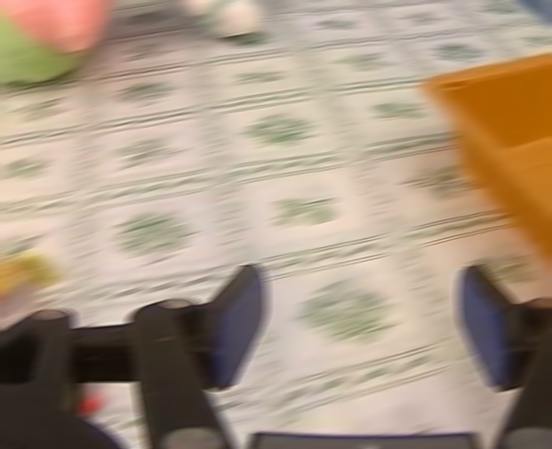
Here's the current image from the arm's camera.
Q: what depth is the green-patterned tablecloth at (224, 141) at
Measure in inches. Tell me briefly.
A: The green-patterned tablecloth at (224, 141) sits about 17.0 inches away.
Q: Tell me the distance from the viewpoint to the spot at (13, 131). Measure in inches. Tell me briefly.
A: It's 17.9 inches away.
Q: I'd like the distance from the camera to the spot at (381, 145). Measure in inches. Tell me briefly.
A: It's 16.6 inches away.
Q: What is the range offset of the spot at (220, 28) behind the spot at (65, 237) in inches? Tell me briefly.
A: by 6.9 inches
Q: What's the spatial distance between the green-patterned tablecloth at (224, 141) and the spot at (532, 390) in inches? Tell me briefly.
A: 14.9 inches
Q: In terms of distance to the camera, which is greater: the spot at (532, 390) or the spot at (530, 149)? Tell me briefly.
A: The spot at (530, 149) is deeper.
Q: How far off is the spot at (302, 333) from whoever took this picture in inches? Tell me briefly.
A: About 12.2 inches.
